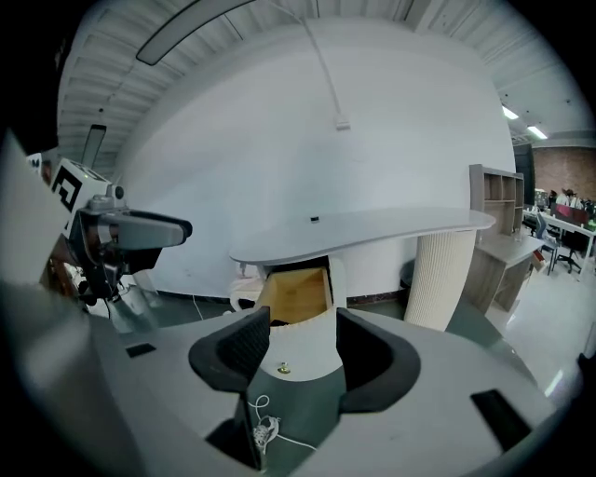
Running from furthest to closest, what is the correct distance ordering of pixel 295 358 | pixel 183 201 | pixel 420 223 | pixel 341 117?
1. pixel 183 201
2. pixel 341 117
3. pixel 420 223
4. pixel 295 358

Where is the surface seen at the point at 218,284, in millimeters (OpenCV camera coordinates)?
(-807, 456, 1241)

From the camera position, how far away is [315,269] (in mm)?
522

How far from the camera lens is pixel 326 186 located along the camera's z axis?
0.84 metres

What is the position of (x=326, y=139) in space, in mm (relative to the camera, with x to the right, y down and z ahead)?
(164, -619, 762)

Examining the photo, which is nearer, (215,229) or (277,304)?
(277,304)

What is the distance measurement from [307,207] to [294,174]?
227 mm

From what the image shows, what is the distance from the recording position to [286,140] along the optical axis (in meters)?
0.80

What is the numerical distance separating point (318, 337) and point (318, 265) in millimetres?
316

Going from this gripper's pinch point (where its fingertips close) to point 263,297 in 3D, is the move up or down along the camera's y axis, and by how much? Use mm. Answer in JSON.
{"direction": "down", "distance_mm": 141}

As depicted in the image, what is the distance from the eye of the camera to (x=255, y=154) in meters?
0.85

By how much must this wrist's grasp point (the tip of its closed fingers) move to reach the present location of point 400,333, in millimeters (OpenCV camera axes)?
(62, -1, -49)

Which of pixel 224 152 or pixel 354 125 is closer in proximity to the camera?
pixel 354 125

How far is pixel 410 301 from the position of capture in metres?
0.70

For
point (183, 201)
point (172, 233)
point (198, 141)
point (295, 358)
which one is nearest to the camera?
point (172, 233)

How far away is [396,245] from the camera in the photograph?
882 millimetres

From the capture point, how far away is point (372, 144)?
72.8 cm

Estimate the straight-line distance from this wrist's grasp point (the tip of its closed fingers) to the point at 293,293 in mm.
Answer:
474

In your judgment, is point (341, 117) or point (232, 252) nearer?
point (232, 252)

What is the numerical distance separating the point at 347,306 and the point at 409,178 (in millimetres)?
1066

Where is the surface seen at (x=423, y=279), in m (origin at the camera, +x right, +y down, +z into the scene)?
(0.632, 0.208, 0.570)

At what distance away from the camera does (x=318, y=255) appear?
35.5 centimetres

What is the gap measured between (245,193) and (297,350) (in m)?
0.97

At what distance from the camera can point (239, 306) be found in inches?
37.40

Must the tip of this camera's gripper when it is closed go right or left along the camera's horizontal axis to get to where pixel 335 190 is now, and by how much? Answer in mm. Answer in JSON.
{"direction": "right", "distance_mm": 231}

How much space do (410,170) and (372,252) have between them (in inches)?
24.20

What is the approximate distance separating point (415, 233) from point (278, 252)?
1.364 feet
